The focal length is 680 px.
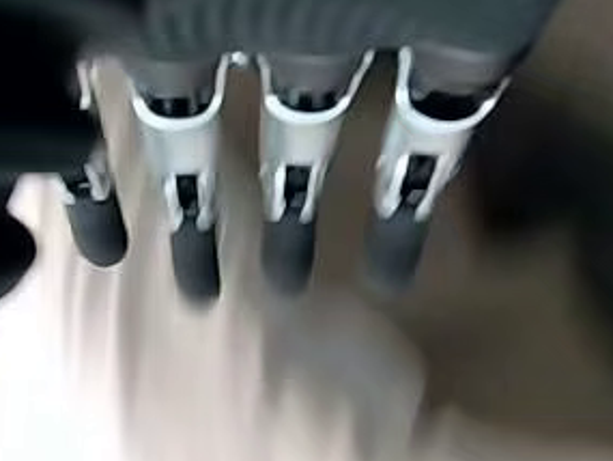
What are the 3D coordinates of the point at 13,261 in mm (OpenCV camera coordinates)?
(-39, 4, 86)

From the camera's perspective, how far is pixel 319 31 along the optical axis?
0.284 feet

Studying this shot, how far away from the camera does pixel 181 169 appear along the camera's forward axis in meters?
0.13

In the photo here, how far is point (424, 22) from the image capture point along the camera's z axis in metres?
0.08

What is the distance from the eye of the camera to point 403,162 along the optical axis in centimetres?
13.6

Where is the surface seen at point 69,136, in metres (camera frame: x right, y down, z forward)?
(-0.022, -0.009, 0.064)

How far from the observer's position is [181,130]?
12.4 centimetres

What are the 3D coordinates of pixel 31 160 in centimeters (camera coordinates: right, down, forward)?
(-2.5, -0.6, 6.1)

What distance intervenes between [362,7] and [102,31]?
30 mm

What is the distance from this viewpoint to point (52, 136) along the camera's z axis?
0.201 ft

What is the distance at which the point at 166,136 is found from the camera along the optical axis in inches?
4.87

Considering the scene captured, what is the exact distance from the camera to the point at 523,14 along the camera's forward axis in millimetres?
87

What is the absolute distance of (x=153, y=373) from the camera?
19.46 inches

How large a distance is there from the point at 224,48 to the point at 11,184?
0.097 feet
